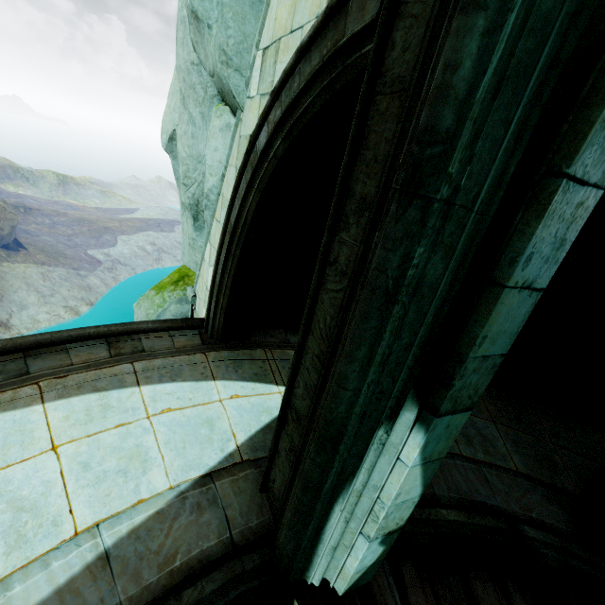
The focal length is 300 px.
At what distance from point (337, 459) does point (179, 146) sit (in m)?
6.59

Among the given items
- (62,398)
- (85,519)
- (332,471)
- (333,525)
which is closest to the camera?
(332,471)

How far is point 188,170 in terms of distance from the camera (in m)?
6.06

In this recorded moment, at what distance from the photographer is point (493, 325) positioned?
145 cm

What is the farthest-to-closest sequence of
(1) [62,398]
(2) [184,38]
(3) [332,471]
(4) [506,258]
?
(2) [184,38] → (1) [62,398] → (3) [332,471] → (4) [506,258]

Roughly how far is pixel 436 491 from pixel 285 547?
79.6 inches

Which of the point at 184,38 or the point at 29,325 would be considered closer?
the point at 184,38

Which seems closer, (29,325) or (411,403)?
(411,403)

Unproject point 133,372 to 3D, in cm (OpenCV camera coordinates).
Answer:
(-224, 93, 401)

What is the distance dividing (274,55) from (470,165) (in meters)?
2.69

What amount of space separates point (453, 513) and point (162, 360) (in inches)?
158

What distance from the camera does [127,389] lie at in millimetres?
3734

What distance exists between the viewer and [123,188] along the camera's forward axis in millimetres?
77562

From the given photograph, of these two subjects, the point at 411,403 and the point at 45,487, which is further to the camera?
the point at 45,487

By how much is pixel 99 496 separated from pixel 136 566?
0.69 meters

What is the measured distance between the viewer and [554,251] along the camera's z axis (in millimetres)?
1360

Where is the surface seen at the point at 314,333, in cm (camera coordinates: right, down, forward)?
(8, 22, 215)

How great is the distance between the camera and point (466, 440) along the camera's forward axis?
14.0 ft

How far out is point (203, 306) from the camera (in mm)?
5621

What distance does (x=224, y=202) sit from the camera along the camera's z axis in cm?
440

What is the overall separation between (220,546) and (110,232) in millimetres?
51481

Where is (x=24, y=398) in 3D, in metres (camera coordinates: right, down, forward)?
(-3.05, 1.05, 3.31)

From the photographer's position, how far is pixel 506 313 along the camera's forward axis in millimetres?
1438
